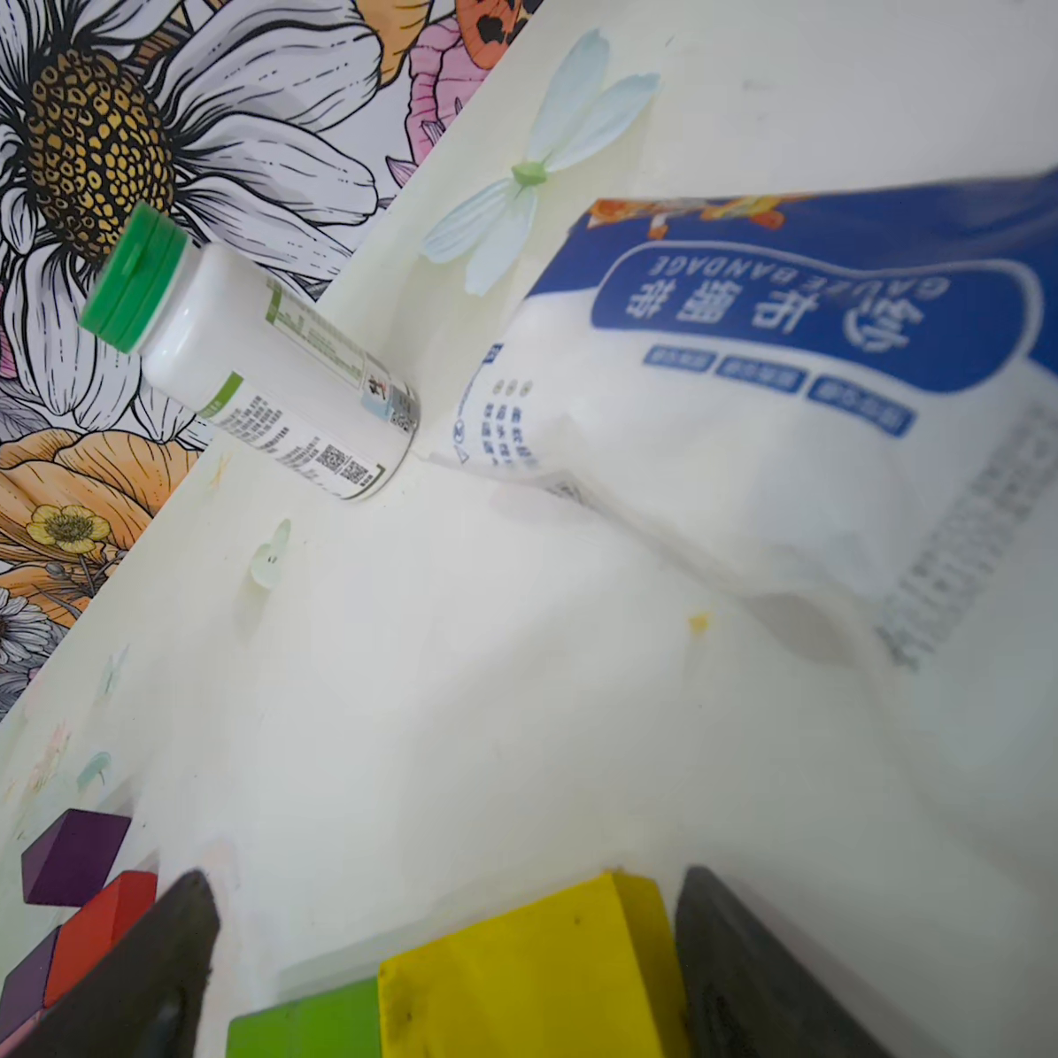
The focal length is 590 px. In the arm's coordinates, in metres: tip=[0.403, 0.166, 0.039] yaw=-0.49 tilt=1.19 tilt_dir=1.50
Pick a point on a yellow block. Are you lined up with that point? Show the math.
Yellow block: at (526, 976)
Spot straight below the gripper: (536, 901)
Error right in the picture ≈ -0.003 m
Error up in the picture ≈ -0.011 m
Picture right, in the arm's axes = (cos(yaw), sin(yaw)) = (cos(-0.49), sin(-0.49)) = (0.882, -0.471)
Picture up, in the arm's axes = (-sin(yaw), cos(yaw)) = (0.471, 0.882)
Move = error right × picture right + error up × picture up = -0.003 × (0.882, -0.471) + (-0.011) × (0.471, 0.882) = (-0.008, -0.008) m
New position = tip + move = (0.403, 0.166) + (-0.008, -0.008) = (0.395, 0.158) m
Length of the move = √((-0.008)² + (-0.008)²) = 0.011 m
Lined up (within 0.02 m)? 0.011 < 0.02, so yes
